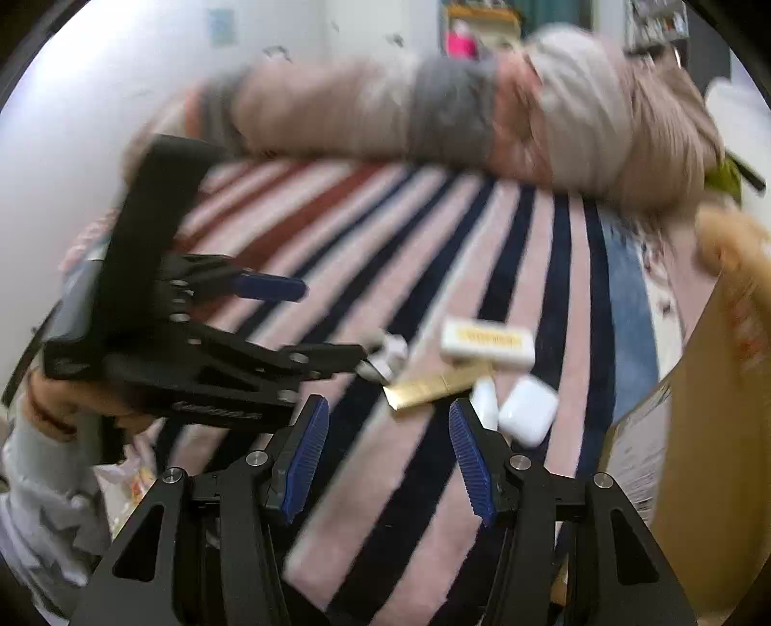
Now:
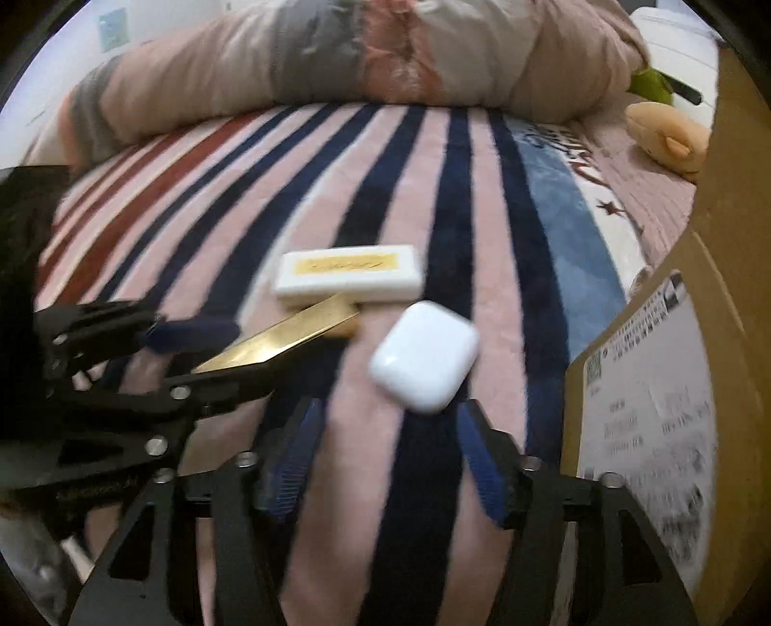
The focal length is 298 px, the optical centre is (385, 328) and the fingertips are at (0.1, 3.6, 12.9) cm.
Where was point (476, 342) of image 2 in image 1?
[557, 405]
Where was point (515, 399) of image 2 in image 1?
[573, 445]
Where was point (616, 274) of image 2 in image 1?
[657, 367]
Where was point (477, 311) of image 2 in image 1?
[561, 384]
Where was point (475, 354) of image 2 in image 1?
[556, 414]
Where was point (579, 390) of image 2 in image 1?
[612, 441]
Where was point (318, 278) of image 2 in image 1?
[473, 346]
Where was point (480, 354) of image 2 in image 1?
[558, 413]
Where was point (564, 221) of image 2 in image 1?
[630, 321]
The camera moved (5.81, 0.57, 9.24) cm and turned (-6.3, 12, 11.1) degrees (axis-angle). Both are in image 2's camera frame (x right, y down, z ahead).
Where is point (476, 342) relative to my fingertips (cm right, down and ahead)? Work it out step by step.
Same point in image 1: (557, 405)
Lens distortion: too large to triangulate
Depth by eye ≈ 14.4 cm
Right of the camera ≈ 4.6 cm
Down from the camera ≈ 0.7 cm
From the fingertips = (right, down, depth) - fingertips = (4.6, 0.7, 14.4) - (0.1, 3.6, 12.9) = (4.5, -2.9, 1.5) cm
Between the fingers? no
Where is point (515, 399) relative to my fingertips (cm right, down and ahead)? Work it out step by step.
Same point in image 1: (573, 445)
Lens distortion: too large to triangulate
Depth by eye ≈ 13.8 cm
Right of the camera ≈ 6.6 cm
Down from the camera ≈ 3.6 cm
From the fingertips = (right, down, depth) - fingertips = (6.6, 3.6, 13.8) - (0.1, 3.6, 12.9) = (6.5, 0.0, 0.9) cm
Between the fingers? no
